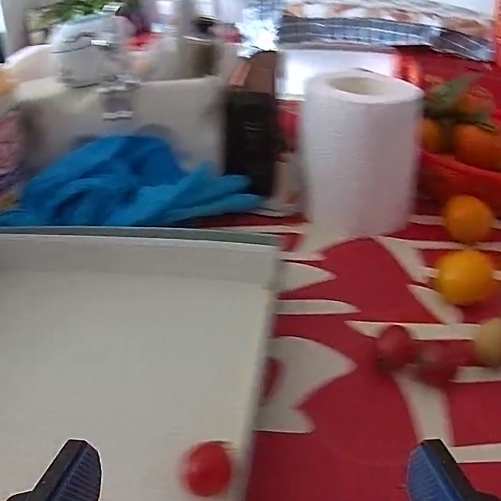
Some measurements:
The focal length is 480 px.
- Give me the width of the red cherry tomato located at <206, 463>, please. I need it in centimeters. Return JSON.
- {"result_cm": 2.0}
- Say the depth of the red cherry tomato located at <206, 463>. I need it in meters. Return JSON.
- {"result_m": 0.181}
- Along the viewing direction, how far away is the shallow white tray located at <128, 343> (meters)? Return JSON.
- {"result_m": 0.255}
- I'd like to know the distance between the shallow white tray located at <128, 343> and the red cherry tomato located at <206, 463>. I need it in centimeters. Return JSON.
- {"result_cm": 9.9}
